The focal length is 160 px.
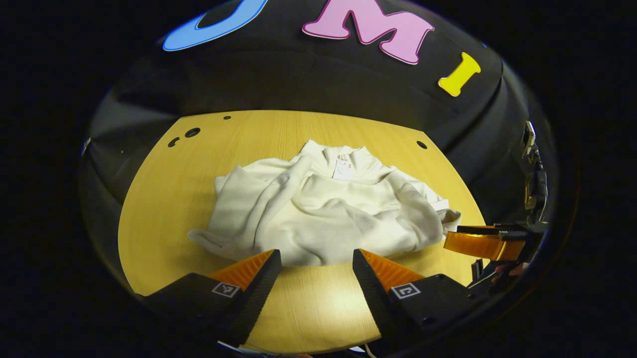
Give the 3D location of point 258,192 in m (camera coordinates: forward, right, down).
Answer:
(0.260, -0.104, 0.019)

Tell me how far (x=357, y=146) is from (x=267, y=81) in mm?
339

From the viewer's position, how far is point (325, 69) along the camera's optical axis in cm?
33.3

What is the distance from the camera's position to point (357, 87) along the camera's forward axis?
40.0 centimetres

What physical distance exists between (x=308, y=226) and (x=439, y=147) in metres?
0.85

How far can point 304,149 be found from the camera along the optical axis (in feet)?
1.20

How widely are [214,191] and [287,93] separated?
382 mm

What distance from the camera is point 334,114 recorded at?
537mm

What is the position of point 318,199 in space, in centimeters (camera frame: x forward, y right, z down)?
(29.3, 0.0, 3.5)

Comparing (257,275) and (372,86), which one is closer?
(257,275)

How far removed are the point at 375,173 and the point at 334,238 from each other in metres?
0.21

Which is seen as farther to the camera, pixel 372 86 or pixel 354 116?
pixel 354 116

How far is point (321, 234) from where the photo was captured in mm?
226

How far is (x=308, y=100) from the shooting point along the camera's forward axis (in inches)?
18.02

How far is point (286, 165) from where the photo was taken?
1.038 feet

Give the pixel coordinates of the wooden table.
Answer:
[164,199]

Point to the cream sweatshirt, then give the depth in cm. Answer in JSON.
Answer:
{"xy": [323, 214], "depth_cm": 25.8}

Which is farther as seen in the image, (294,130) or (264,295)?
(294,130)

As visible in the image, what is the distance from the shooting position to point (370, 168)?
365mm
